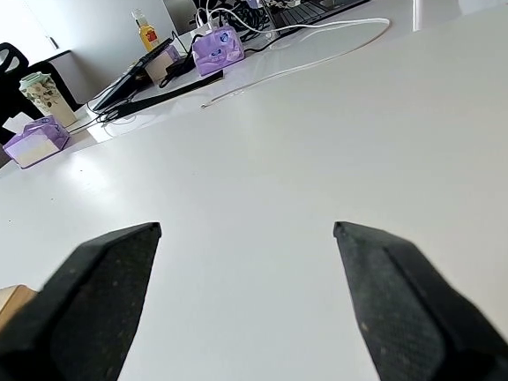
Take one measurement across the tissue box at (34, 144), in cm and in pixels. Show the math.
Real size ≈ 13.2 cm
Edge pixels: (16, 161), (59, 122)
Apparent size = √((59 − 16)² + (161 − 122)²) = 58 px
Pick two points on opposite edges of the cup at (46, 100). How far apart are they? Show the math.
Real size ≈ 7.4 cm
Edge pixels: (37, 107), (59, 93)
Apparent size = √((59 − 37)² + (107 − 93)²) = 26 px
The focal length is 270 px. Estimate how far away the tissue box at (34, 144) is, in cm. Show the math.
Distance = focal length × real size / apparent size = 270 × 13.2 / 58 = 61.4 cm
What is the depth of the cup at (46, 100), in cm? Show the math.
Distance = focal length × real size / apparent size = 270 × 7.4 / 26 = 76.8 cm
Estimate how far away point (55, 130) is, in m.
0.63
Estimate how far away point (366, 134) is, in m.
0.23
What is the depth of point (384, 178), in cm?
18.6
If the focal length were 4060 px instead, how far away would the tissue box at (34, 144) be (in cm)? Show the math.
Distance = focal length × real size / apparent size = 4060 × 13.2 / 58 = 924.0 cm
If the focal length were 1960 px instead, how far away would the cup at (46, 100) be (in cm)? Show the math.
Distance = focal length × real size / apparent size = 1960 × 7.4 / 26 = 557.8 cm
